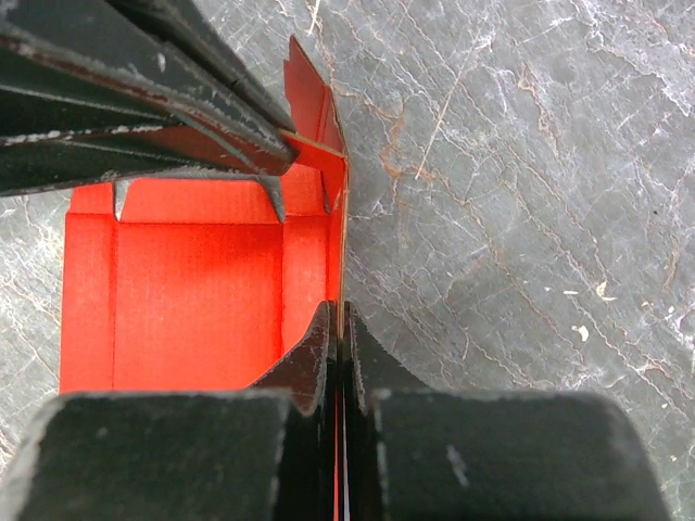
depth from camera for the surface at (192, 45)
That's 3 in.

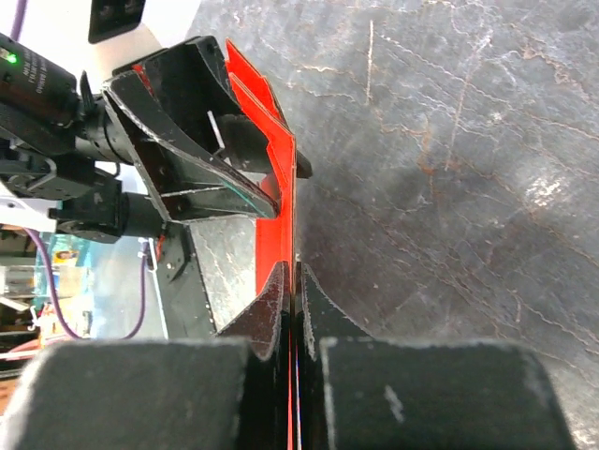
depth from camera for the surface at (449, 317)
That's 9 in.

